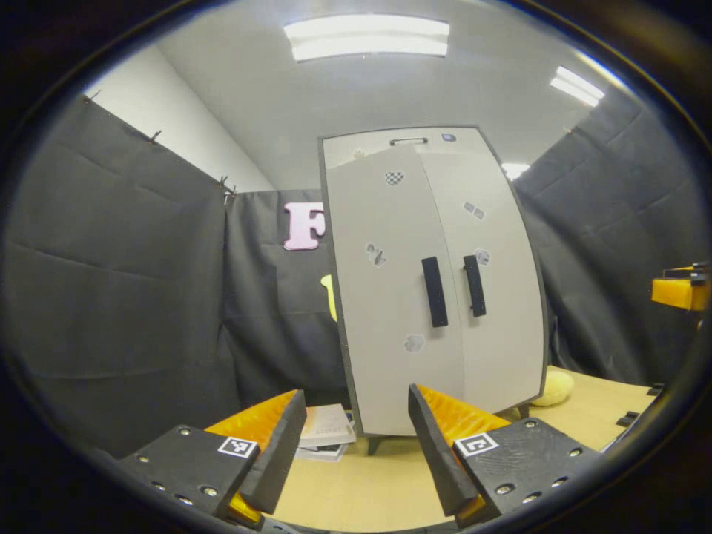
Of the point at (x=348, y=274) and the point at (x=328, y=103), nearest the camera position is the point at (x=348, y=274).
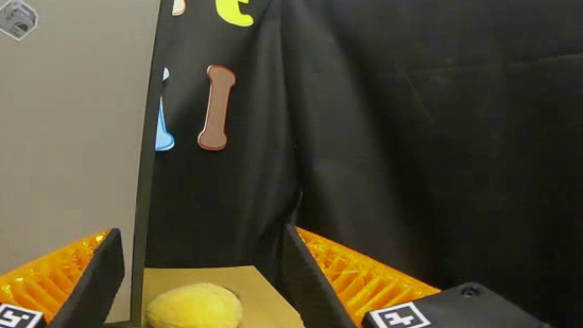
Of the point at (x=216, y=263) and the point at (x=424, y=28), nearest the camera position is the point at (x=424, y=28).
